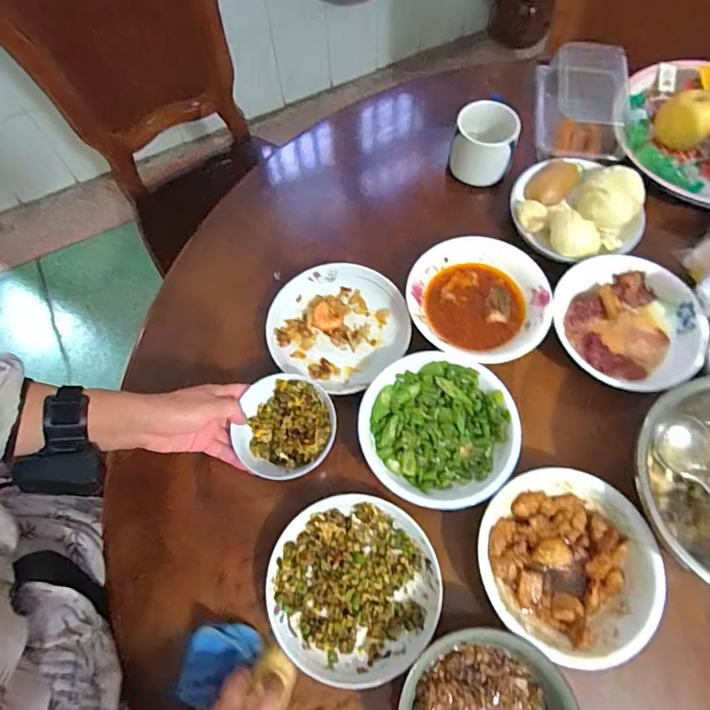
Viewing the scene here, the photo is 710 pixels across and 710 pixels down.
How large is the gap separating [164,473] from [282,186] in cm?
181.7

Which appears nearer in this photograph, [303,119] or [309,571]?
[309,571]

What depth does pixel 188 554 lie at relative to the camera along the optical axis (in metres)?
0.564

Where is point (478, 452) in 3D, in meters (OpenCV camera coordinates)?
(0.143, 0.112, 0.560)

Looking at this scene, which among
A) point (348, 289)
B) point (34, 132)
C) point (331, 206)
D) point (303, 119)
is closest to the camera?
point (348, 289)

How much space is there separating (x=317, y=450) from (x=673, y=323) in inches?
18.57

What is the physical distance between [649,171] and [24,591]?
877 millimetres

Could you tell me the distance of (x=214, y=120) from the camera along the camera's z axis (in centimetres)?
170.1

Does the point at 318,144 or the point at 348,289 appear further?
the point at 318,144

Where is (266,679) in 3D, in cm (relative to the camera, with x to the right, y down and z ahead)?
(-8.8, 32.3, 48.2)

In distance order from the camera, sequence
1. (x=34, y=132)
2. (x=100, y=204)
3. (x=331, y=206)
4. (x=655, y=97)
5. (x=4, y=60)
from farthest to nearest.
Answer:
(x=331, y=206) → (x=100, y=204) → (x=34, y=132) → (x=4, y=60) → (x=655, y=97)

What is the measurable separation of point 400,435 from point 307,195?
5.945 feet

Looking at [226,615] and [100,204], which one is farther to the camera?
[100,204]

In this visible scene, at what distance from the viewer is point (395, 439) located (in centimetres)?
55.4

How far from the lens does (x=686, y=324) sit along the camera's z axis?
60.3cm

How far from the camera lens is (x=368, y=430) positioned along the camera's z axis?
1.813 ft

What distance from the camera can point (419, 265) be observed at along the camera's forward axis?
0.618 metres

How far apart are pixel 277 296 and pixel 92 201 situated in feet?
4.570

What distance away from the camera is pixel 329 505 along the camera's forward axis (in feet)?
1.747

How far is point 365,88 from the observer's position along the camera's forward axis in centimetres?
185.3

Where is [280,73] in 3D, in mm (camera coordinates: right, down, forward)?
(-288, -1091, 1875)

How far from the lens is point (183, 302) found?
2.202 ft

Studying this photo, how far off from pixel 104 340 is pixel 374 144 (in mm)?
1273
